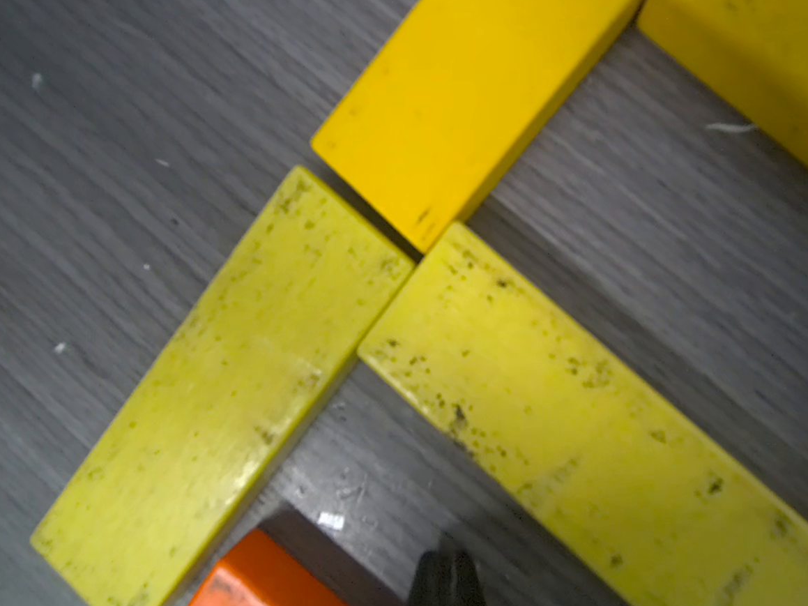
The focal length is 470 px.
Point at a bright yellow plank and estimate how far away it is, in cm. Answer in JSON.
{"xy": [626, 481], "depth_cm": 7.9}
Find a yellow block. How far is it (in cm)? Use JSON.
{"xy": [254, 359], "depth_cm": 8.8}
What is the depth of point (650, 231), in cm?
9.3
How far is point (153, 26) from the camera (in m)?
0.106
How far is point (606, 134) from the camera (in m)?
0.093
